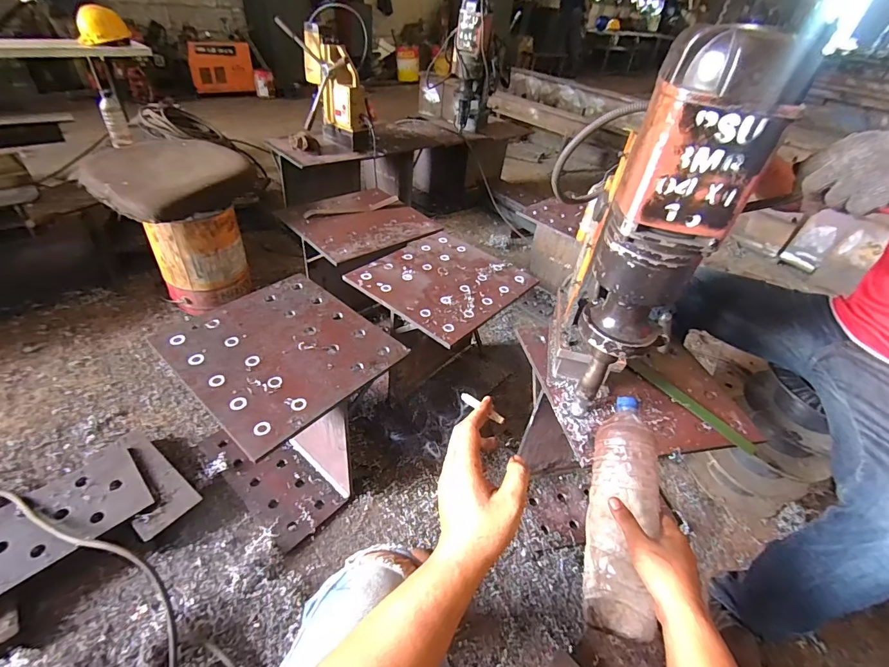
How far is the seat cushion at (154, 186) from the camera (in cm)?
126.3
